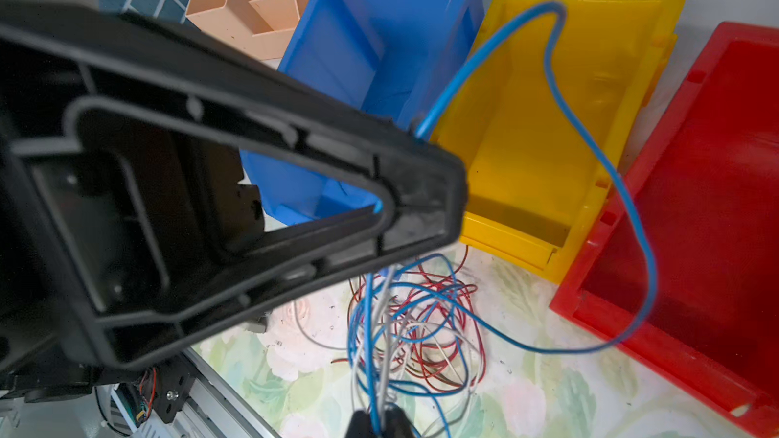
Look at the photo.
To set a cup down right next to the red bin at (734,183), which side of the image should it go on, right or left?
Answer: right
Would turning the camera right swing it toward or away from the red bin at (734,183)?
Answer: toward
